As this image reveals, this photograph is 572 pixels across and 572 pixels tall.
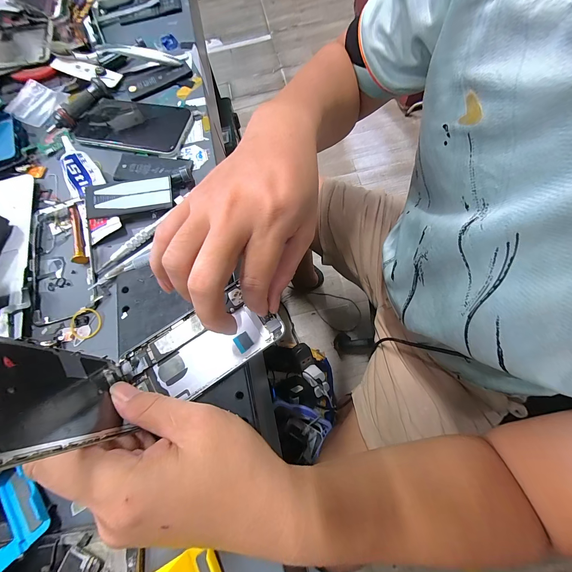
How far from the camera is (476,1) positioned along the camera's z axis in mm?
187

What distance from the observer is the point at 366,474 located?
0.639 feet

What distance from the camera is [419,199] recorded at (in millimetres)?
352

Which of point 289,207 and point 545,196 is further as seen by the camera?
point 545,196

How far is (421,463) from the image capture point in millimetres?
214

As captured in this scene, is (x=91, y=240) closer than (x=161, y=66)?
Yes

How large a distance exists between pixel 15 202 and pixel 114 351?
0.235 metres

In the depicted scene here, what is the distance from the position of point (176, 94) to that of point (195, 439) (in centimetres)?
43.2

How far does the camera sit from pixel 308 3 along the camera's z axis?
1607mm

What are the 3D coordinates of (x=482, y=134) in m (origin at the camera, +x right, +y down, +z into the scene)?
(0.163, -0.125, 0.211)

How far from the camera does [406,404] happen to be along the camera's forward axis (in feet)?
1.292

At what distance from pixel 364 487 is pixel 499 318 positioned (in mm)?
173

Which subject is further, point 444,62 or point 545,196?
point 444,62

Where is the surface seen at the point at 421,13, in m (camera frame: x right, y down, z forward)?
(0.119, -0.240, 0.224)

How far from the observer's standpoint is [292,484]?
16.0cm

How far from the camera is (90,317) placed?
25.7 centimetres

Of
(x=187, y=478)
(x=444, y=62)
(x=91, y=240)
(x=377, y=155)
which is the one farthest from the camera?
(x=377, y=155)

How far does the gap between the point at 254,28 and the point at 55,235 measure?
2142 mm

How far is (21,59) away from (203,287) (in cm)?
53.0

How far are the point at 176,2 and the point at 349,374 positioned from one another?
100.5 centimetres

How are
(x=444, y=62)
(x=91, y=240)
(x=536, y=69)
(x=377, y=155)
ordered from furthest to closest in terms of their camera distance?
1. (x=377, y=155)
2. (x=91, y=240)
3. (x=444, y=62)
4. (x=536, y=69)

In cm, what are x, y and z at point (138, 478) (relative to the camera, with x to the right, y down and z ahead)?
(-7.5, 9.8, 13.0)

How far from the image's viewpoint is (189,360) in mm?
220
